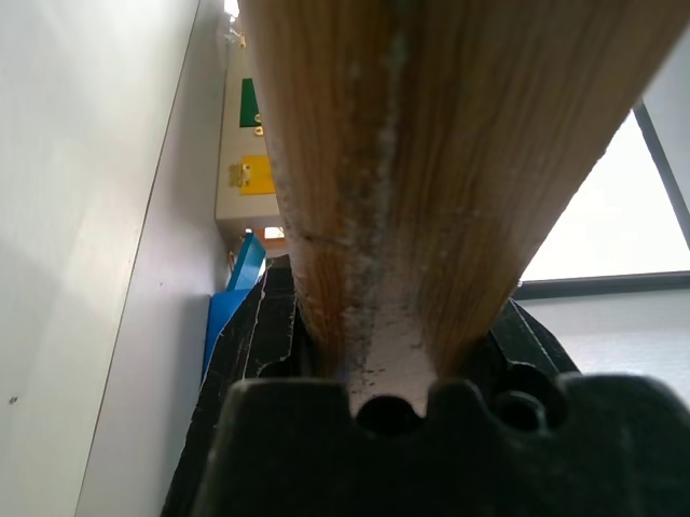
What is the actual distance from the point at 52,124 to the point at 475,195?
0.252 meters

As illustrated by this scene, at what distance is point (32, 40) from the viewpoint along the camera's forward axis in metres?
0.218

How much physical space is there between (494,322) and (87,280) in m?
0.246

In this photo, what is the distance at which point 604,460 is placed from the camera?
0.162 feet

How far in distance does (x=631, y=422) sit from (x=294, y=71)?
0.059 m

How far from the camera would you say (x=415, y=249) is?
0.064m

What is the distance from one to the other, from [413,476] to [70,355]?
0.232 meters

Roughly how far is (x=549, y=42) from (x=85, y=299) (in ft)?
0.860

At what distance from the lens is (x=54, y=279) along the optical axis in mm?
216

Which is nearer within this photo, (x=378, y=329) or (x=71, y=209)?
(x=378, y=329)

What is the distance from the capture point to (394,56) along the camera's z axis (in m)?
0.043

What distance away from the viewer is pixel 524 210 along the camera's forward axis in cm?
6.1

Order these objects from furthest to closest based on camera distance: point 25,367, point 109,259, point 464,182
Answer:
point 109,259, point 25,367, point 464,182

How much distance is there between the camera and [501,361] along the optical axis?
0.064m

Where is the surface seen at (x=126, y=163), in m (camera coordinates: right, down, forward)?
(-0.154, -0.069, 0.306)

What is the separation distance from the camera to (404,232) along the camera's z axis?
61mm

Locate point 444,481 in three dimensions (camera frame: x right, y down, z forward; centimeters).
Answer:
(1.2, 2.5, 4.8)

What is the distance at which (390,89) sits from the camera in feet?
0.149

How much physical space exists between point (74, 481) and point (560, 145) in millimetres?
263

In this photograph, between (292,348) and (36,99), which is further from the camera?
(36,99)

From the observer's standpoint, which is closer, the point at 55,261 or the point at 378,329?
the point at 378,329

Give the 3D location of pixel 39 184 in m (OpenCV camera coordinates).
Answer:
(-0.152, -0.037, 0.213)

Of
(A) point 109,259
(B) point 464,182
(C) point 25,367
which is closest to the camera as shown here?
(B) point 464,182
